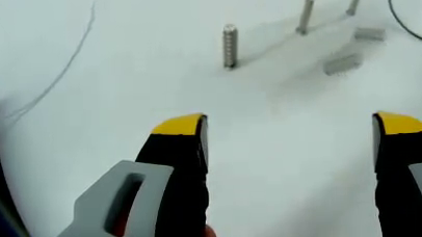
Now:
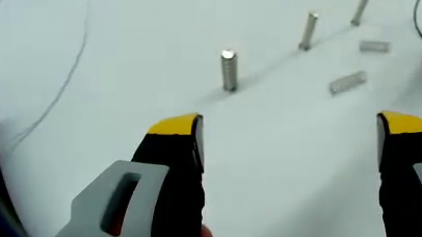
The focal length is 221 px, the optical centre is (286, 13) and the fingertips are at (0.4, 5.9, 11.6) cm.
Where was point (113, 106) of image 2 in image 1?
[116, 86]
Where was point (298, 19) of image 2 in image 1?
[296, 6]
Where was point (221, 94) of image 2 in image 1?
[221, 70]
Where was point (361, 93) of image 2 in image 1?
[355, 75]
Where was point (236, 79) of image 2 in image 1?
[236, 56]
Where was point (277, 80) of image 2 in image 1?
[275, 60]
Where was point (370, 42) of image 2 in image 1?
[365, 29]
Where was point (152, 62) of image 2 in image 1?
[155, 43]
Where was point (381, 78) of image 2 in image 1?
[376, 63]
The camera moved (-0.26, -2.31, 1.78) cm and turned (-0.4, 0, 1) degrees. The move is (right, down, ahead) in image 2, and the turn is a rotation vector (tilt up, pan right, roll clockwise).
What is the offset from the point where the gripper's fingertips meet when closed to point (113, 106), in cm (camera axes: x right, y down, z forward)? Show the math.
In image 1: (116, 86)
Lens distortion: too large to triangulate
Depth by eye ≈ 17.0 cm
Right of the camera ≈ -18.9 cm
Down from the camera ≈ 10.2 cm
Offset = (right, down, depth) − fingertips = (-18.9, 10.2, 17.0) − (0.4, 5.9, 11.6) = (-19.3, 4.3, 5.4) cm
Is that point where the fingertips would close? no
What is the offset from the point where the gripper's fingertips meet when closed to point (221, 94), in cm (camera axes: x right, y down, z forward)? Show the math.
In image 1: (221, 70)
Lens distortion: too large to triangulate
Depth by eye ≈ 22.2 cm
Right of the camera ≈ -7.1 cm
Down from the camera ≈ 8.8 cm
Offset = (right, down, depth) − fingertips = (-7.1, 8.8, 22.2) − (0.4, 5.9, 11.6) = (-7.5, 2.9, 10.6) cm
Is that point where the fingertips would close? no
